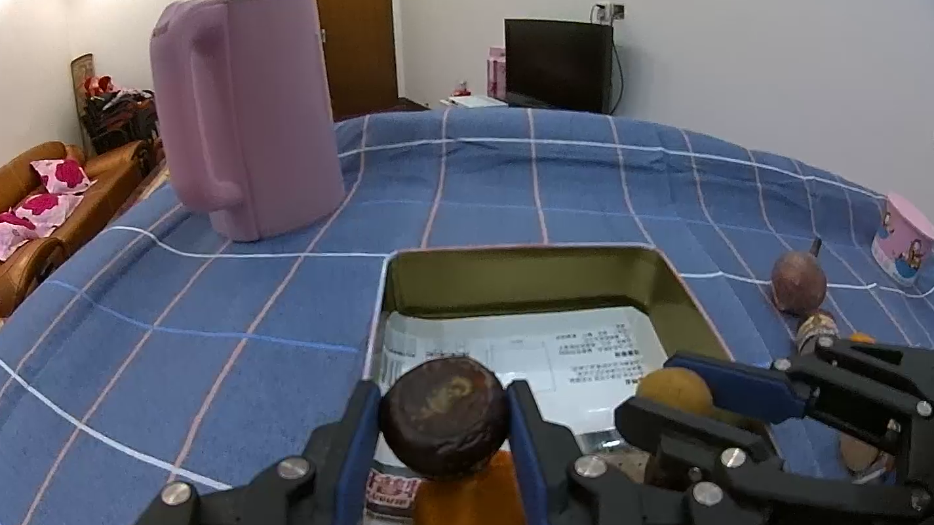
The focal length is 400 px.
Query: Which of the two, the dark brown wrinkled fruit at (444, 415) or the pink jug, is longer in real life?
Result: pink jug
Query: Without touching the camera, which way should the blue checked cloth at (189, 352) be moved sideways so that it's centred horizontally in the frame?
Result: right
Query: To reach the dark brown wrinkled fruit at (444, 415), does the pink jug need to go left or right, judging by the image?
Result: right
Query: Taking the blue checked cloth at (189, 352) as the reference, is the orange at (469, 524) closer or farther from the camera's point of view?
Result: closer
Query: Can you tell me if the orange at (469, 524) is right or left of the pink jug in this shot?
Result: right
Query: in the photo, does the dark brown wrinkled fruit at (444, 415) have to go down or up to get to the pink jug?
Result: up
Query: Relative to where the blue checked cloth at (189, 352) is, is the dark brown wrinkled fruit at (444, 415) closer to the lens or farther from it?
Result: closer
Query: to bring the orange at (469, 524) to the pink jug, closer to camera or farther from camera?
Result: farther
